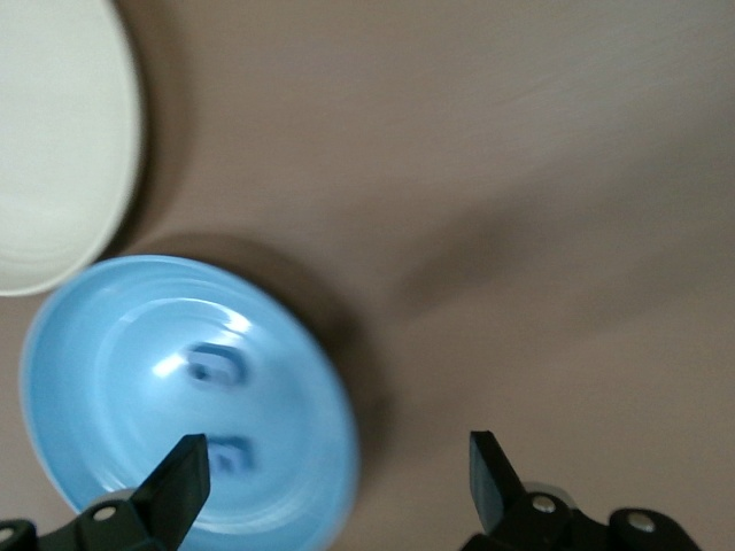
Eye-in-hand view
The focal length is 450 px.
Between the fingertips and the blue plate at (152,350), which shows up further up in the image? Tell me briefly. In the image, the blue plate at (152,350) appears further up.
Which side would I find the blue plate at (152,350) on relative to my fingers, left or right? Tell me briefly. Should be left.
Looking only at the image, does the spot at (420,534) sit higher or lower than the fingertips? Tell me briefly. In the image, the spot at (420,534) appears lower than the fingertips.
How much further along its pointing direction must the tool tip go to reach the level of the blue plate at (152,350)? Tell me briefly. Approximately 94 millimetres.
